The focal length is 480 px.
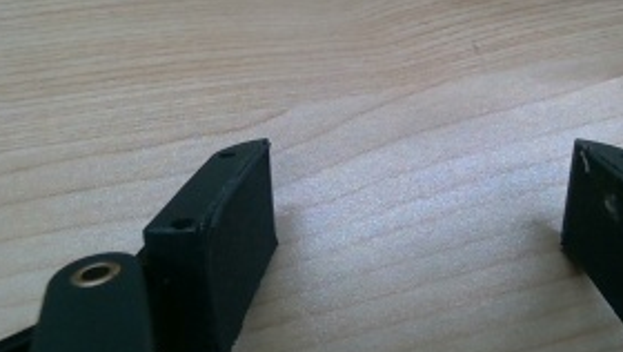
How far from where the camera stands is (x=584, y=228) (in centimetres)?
8.1

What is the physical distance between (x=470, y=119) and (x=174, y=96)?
3.04 inches

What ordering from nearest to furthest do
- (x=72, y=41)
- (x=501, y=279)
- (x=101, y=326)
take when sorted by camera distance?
(x=101, y=326) → (x=501, y=279) → (x=72, y=41)

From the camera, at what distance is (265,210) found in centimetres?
9.1

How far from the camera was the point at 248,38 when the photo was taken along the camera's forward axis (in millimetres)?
138

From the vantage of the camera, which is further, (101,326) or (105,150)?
(105,150)

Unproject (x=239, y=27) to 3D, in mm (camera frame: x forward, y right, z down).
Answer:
(140, -20, -43)

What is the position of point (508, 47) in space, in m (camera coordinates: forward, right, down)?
(0.127, 0.055, -0.035)

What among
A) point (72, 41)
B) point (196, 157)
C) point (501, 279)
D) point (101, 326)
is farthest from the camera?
point (72, 41)

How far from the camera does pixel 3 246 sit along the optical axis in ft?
0.386

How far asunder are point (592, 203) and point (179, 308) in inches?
2.64

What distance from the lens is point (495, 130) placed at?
4.57 inches

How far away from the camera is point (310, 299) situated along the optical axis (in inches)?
4.09

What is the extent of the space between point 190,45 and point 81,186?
0.047 metres

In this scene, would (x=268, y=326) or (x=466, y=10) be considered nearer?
(x=268, y=326)

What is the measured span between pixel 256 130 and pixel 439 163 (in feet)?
0.152

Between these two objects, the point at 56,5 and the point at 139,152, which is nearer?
the point at 139,152

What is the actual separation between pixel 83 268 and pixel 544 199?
9.2 cm

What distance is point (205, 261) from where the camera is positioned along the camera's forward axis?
0.069 metres

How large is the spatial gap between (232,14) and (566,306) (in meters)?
0.116

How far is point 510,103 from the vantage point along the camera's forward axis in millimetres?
119

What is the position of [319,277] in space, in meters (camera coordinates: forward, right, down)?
(0.106, 0.002, 0.022)

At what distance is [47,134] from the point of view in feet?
0.427
